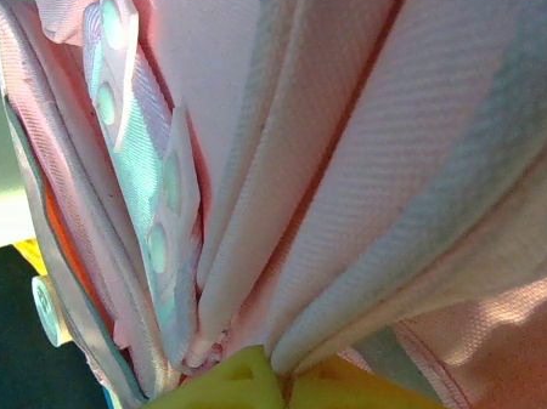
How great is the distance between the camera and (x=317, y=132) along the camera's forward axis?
0.239 feet

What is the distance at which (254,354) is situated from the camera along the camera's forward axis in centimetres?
8.3

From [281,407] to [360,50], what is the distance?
52 mm

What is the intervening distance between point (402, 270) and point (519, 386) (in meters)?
0.04

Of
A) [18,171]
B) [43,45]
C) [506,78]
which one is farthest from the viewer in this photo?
[18,171]

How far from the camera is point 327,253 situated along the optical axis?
0.07m

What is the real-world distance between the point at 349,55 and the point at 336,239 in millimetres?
26

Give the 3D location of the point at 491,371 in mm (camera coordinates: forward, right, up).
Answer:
(85, 40, -30)

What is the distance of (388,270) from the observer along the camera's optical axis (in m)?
0.06

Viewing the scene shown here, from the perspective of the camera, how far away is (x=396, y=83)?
0.189 feet

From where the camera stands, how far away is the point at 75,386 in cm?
66.9

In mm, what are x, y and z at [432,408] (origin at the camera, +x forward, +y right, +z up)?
(68, 23, -29)

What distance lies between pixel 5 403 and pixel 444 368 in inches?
27.08

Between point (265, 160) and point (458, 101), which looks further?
point (265, 160)

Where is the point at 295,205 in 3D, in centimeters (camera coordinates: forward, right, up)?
(8.3, 0.4, 0.0)

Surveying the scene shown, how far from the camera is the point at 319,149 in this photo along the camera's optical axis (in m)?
0.07

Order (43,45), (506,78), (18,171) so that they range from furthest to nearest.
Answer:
(18,171) → (43,45) → (506,78)

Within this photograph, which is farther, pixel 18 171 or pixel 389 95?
pixel 18 171

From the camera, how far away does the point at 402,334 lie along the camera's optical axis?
0.308 ft

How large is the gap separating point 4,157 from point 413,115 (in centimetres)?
44.4

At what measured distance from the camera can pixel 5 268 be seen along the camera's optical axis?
2.132 feet

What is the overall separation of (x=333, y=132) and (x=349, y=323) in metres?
0.03
